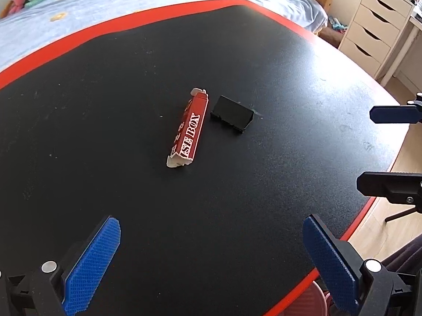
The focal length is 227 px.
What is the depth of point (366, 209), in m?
0.20
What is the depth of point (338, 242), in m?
0.08
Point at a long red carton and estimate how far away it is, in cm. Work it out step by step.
Pixel: (189, 133)
Edge pixels: (179, 126), (200, 133)
Span in pixels = sqrt((200 - 179)^2 + (133 - 126)^2) = 22 px
Actual span: about 2.1 cm
Distance = focal length * actual span / span in pixels = 227 * 2.1 / 22 = 21.7 cm
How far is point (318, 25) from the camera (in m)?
0.75
